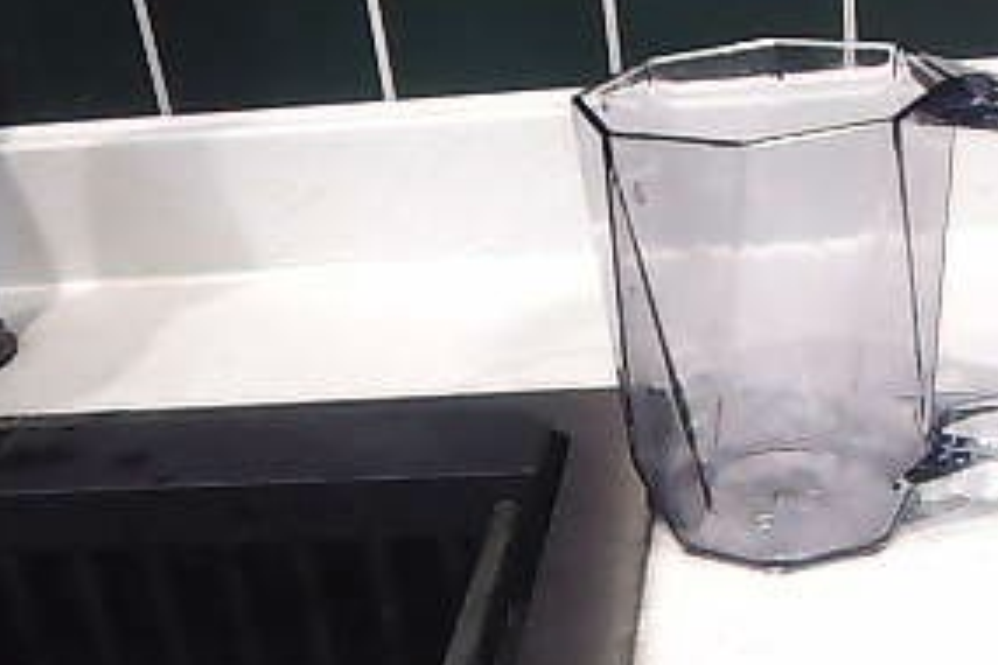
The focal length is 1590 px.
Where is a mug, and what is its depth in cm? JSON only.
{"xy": [810, 292], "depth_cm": 32.2}
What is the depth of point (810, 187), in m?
0.31
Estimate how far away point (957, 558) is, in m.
0.35
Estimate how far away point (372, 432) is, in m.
0.42
